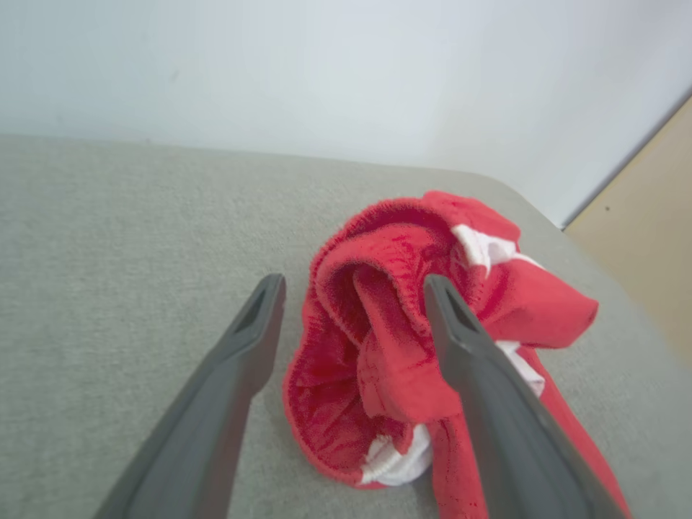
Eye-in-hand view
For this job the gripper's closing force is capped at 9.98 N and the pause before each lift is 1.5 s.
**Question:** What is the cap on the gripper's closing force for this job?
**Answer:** The closing force is capped at 9.98 N.

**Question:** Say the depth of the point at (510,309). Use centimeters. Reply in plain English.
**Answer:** That's 14.2 centimeters.

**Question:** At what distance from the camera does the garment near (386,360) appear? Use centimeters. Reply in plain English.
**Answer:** 13.0 centimeters, roughly.

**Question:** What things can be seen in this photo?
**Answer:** A crumpled piece of fabric on a grey surface, two dark gripper fingers, a pale wall and a tan panel.

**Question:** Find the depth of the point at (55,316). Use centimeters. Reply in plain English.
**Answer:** The camera is 16.0 centimeters from the point at (55,316).

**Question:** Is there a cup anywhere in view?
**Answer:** No, there isn't.

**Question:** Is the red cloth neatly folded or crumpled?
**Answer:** Crumpled up.

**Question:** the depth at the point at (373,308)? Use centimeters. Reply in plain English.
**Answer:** Roughly 13.8 centimeters from the viewpoint.

